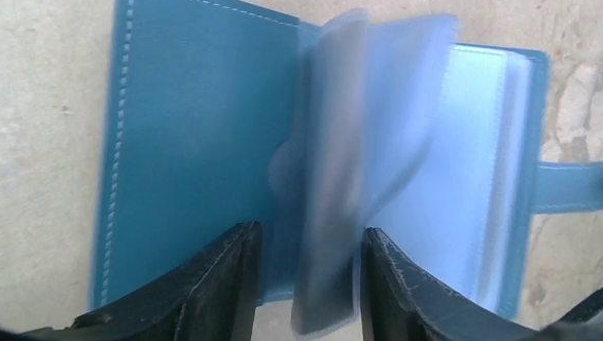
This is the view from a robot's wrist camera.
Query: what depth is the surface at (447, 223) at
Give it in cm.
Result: 15.4cm.
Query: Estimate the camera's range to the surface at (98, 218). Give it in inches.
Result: 5.7in or so.
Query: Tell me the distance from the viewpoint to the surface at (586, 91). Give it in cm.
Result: Its depth is about 22.5cm.
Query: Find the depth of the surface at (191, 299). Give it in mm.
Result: 84mm, roughly.
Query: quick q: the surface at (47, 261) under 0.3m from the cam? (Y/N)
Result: Y
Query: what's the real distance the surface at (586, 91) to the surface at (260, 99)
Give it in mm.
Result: Approximately 180mm.
